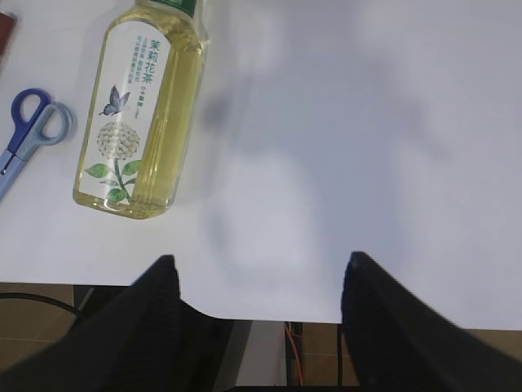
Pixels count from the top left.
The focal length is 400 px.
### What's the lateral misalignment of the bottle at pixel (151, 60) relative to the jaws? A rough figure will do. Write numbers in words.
seven centimetres left

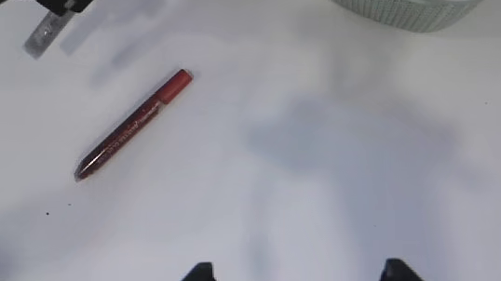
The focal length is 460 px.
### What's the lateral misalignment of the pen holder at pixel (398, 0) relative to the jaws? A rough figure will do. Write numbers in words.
eight centimetres right

